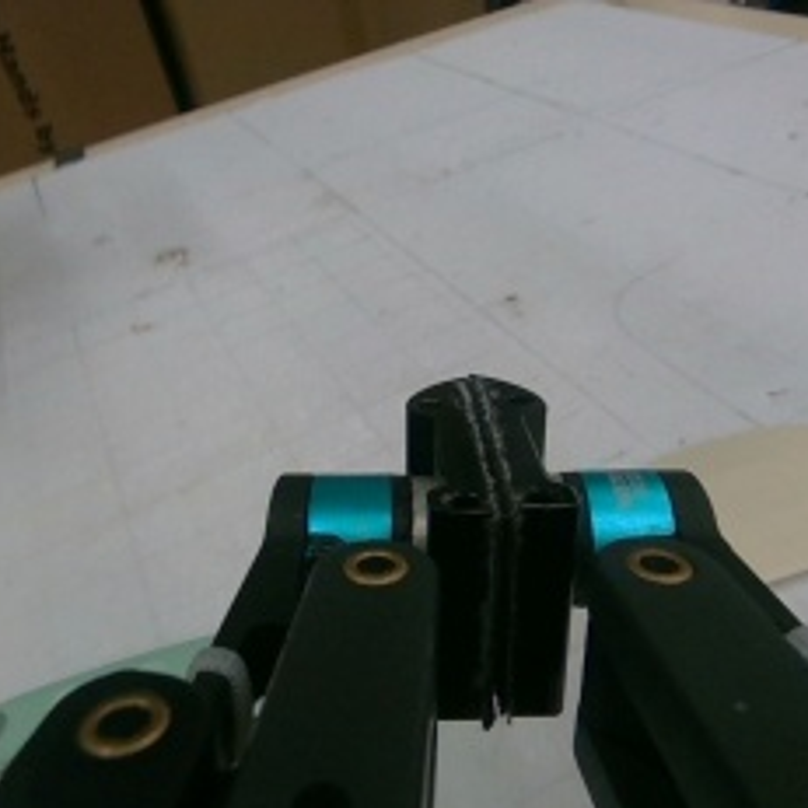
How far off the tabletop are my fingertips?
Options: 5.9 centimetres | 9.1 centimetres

5.9 centimetres

